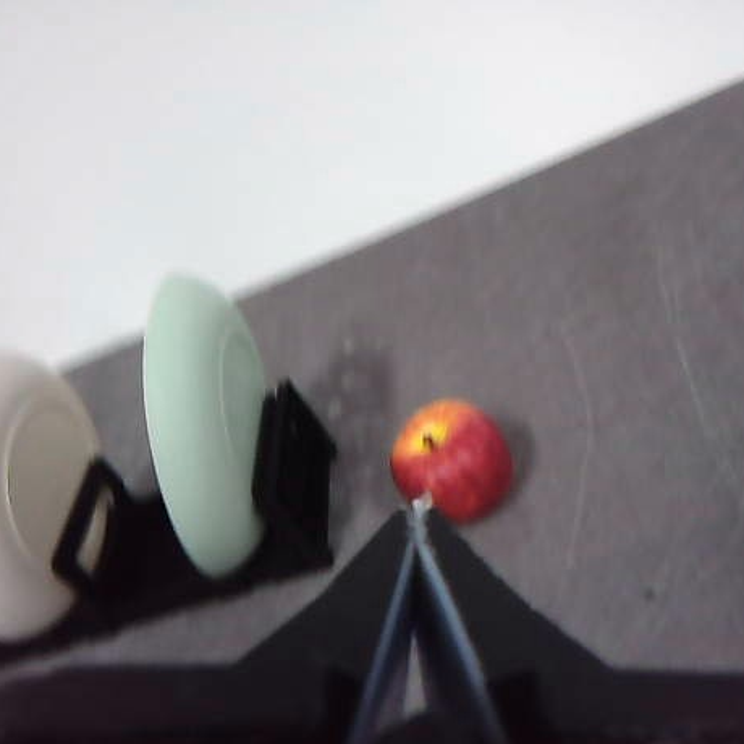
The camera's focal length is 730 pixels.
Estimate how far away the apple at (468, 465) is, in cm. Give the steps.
True size: about 7.5 cm
Edge pixels: (399, 433), (509, 484)
Size in the image = sqrt((509 - 399)^2 + (484 - 433)^2) = 121 px
Depth = focal length * true size / size in the image = 730 * 7.5 / 121 = 45.2 cm
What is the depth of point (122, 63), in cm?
67.5
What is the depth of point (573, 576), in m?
0.408
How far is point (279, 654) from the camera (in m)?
0.081
